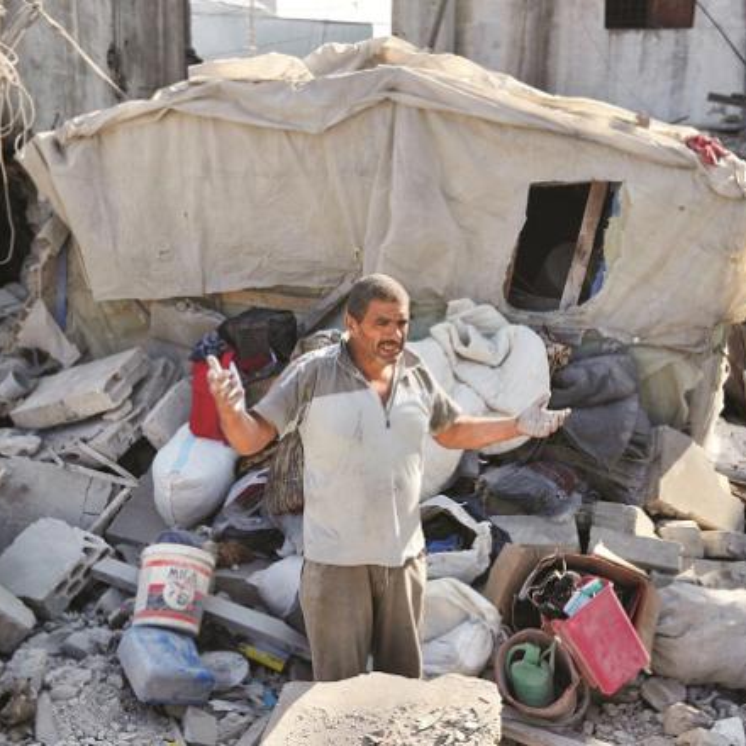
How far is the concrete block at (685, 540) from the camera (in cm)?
531.6
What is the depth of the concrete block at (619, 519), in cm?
519.1
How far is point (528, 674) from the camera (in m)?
3.932
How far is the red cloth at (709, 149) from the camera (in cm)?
591.4
